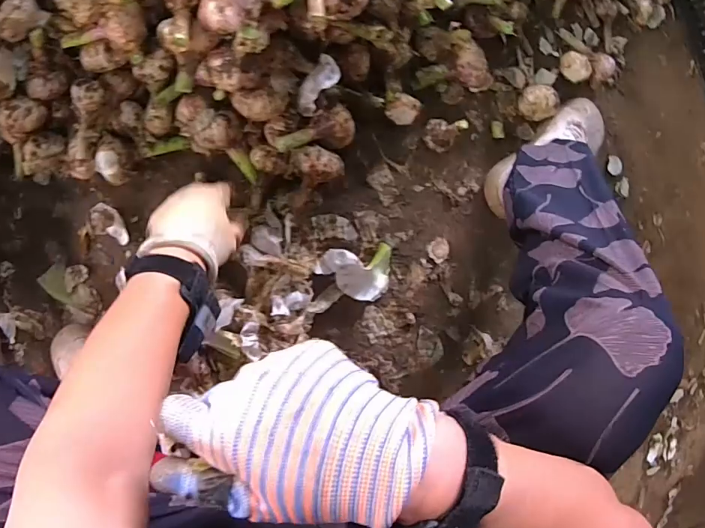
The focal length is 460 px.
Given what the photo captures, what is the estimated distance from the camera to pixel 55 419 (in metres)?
0.228

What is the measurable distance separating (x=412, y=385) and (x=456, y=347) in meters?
0.081

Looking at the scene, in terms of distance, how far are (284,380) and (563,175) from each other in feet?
1.382

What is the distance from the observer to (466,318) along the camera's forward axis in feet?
2.065

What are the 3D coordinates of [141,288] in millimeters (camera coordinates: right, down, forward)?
(-156, 18, 318)

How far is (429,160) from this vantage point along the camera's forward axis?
0.583m

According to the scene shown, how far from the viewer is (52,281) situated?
1.638 feet

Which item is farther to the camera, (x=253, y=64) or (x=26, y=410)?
(x=253, y=64)

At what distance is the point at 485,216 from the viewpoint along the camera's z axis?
620 millimetres

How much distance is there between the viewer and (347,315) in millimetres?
586

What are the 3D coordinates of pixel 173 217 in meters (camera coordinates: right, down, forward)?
(-0.154, -0.041, 0.379)

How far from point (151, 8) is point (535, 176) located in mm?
458

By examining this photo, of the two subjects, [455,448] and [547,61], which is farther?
[547,61]

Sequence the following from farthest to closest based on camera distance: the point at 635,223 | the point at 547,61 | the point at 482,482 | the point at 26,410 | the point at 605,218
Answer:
the point at 635,223, the point at 547,61, the point at 605,218, the point at 26,410, the point at 482,482

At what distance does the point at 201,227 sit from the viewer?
369 mm

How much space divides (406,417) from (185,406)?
0.100m

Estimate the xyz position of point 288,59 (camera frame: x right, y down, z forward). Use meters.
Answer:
(-0.063, -0.218, 0.453)

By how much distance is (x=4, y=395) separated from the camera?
0.273 meters

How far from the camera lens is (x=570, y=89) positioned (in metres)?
0.642

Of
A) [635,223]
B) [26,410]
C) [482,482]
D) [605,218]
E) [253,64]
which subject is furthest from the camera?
[635,223]

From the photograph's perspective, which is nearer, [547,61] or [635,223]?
[547,61]

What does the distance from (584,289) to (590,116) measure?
0.391 m

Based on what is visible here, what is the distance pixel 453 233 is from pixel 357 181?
149 millimetres
